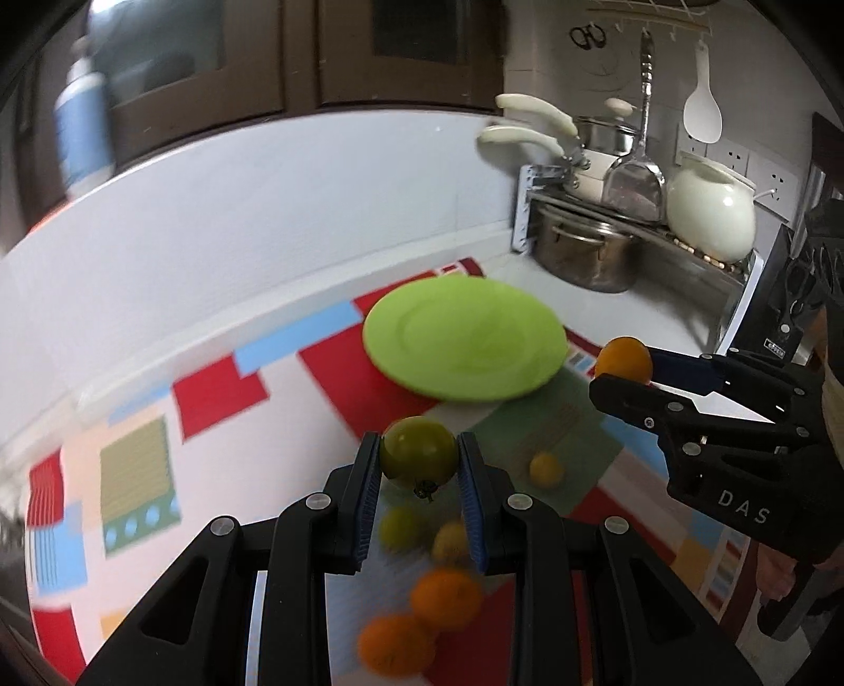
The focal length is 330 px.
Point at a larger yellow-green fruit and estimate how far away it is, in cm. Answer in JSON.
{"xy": [417, 453], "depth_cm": 10.3}
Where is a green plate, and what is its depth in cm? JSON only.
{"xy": [455, 336], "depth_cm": 35.6}
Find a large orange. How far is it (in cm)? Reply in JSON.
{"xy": [447, 599], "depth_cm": 13.6}
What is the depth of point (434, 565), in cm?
17.9
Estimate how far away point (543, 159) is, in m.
0.499
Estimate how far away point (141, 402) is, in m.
0.267
